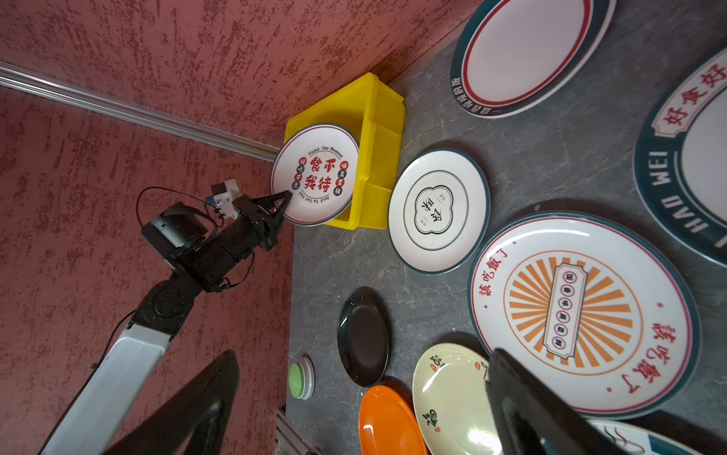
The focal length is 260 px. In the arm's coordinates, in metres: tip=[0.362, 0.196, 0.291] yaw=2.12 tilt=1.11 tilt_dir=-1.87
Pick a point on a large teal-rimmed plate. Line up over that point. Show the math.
Large teal-rimmed plate: pixel (581, 299)
Spot straight below the gripper: (575, 321)
Gap right in the image ≈ 0.010 m
Gap up in the image ≈ 0.020 m
Image right, in the arm's axes = (cos(yaw), sin(yaw)) = (cos(2.12), sin(2.12)) = (-0.522, 0.853)
Image up, in the arm's axes = (-sin(yaw), cos(yaw)) = (-0.853, -0.522)
Move = gap right * image right + gap up * image up = 0.010 * (-0.522, 0.853) + 0.020 * (-0.853, -0.522) = (-0.022, -0.002) m
Goal = tip + move = (0.362, 0.196) + (-0.022, -0.002) = (0.340, 0.194) m
Length of the move = sqrt((-0.022)^2 + (-0.002)^2) = 0.022 m
Lined up before the move (within 0.02 m)? 0.022 >= 0.02, so no
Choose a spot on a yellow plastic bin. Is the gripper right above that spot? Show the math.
Yellow plastic bin: pixel (375, 100)
Spot straight below the gripper: (575, 321)
Gap right in the image ≈ -0.179 m
Gap up in the image ≈ 0.313 m
Image right, in the arm's axes = (cos(yaw), sin(yaw)) = (cos(2.12), sin(2.12)) = (-0.522, 0.853)
Image up, in the arm's axes = (-sin(yaw), cos(yaw)) = (-0.853, -0.522)
Move = gap right * image right + gap up * image up = -0.179 * (-0.522, 0.853) + 0.313 * (-0.853, -0.522) = (-0.174, -0.316) m
Goal = tip + move = (0.362, 0.196) + (-0.174, -0.316) = (0.188, -0.120) m
Length of the move = sqrt((-0.174)^2 + (-0.316)^2) = 0.361 m
Lined up (within 0.02 m)? 0.361 >= 0.02, so no
